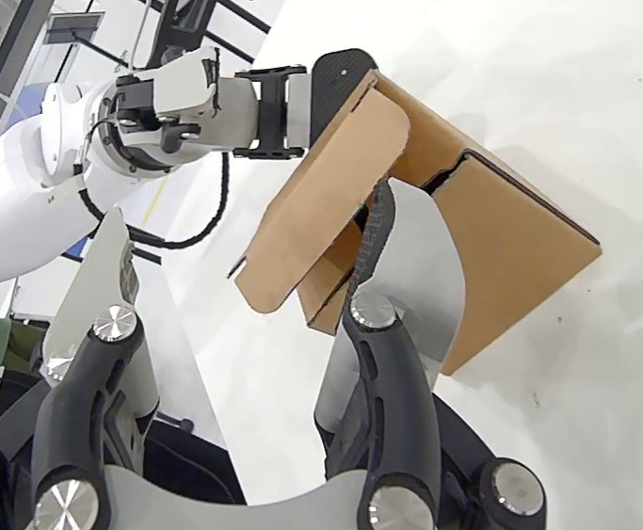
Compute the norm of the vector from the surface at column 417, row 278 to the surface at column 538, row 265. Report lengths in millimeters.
Around 97 millimeters

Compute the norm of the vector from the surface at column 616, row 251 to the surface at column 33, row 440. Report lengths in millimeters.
Around 188 millimeters

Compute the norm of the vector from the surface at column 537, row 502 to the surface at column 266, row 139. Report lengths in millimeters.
Around 200 millimeters

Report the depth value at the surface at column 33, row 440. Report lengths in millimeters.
Around 69 millimeters

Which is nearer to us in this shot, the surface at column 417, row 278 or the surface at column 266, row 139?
The surface at column 417, row 278

